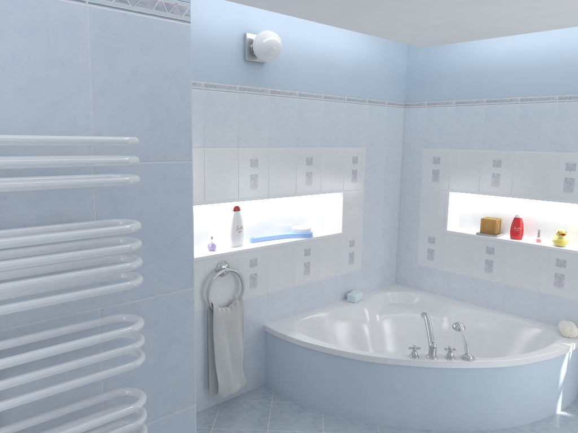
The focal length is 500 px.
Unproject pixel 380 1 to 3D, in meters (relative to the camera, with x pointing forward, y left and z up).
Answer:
(2.46, -0.45, 1.05)

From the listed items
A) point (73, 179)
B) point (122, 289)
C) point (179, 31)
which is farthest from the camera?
point (179, 31)

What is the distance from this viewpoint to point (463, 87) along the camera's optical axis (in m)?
3.87

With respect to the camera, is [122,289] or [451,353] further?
[451,353]

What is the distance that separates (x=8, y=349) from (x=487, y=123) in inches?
140

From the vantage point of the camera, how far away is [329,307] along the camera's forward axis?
385 centimetres

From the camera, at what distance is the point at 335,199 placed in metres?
3.93

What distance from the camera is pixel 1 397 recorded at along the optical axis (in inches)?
40.6

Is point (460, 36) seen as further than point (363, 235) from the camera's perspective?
No

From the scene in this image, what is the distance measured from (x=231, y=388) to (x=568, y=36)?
126 inches

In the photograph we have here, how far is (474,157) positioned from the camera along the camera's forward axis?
3.85 m

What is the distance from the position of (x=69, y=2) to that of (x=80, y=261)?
0.54 meters

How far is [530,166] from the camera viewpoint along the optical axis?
3561 millimetres

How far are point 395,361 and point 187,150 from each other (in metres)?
2.18

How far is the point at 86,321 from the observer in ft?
3.60

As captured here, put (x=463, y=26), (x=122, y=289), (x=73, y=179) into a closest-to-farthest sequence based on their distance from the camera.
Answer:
1. (x=73, y=179)
2. (x=122, y=289)
3. (x=463, y=26)

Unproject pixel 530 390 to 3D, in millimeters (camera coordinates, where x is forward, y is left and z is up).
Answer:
(3074, -1485, -1069)

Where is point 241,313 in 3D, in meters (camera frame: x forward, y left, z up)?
(3.23, 0.31, -0.63)

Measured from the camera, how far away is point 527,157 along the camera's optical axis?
357cm

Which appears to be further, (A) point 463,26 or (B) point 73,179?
(A) point 463,26

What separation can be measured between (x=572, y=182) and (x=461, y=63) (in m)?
1.22

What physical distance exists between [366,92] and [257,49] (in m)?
1.22

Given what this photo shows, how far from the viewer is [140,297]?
4.00 ft
